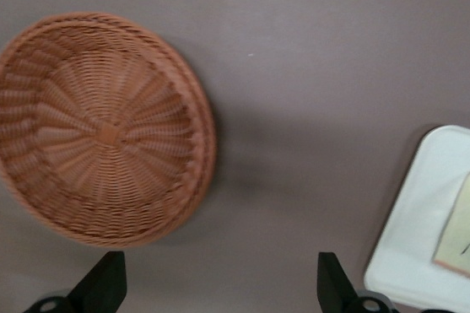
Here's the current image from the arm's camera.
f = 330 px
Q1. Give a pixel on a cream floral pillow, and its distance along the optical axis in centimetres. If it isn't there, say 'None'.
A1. None

